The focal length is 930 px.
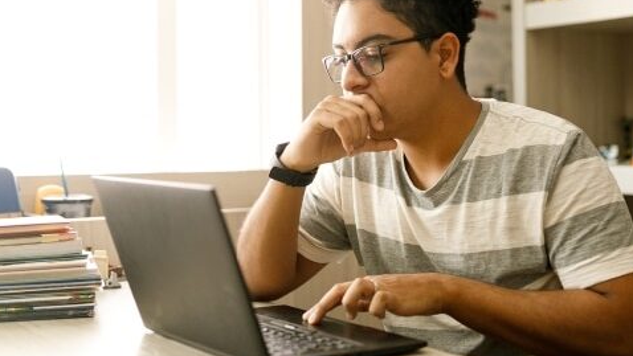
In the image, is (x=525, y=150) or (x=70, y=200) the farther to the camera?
(x=70, y=200)

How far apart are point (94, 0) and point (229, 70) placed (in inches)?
17.0

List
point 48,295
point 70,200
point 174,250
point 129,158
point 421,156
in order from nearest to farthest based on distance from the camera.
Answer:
point 174,250 < point 48,295 < point 421,156 < point 70,200 < point 129,158

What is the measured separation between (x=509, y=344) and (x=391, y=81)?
0.46 metres

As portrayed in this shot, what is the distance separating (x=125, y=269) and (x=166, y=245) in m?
0.20

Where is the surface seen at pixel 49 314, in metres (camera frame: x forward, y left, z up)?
(1.34, 0.39, -0.20)

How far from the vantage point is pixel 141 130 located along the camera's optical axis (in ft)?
8.20

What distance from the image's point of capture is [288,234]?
1.58 m

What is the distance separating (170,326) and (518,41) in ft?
5.89

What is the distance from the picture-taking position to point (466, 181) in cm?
149

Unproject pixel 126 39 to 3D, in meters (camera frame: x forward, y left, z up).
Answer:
(2.47, 0.51, 0.37)

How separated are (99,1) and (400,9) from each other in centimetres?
113

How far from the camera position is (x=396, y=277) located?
1.25 meters

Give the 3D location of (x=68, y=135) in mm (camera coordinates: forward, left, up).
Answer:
(2373, 638, 109)

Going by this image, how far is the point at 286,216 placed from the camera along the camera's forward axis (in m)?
1.57

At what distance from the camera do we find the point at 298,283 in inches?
64.8

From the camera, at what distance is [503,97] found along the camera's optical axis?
2923 mm

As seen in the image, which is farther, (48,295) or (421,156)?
(421,156)

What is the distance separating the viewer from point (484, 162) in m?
1.50

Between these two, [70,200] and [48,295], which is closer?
[48,295]

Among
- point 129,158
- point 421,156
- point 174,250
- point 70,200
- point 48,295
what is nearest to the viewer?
point 174,250

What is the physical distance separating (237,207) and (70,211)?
596 millimetres

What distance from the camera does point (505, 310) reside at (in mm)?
1313
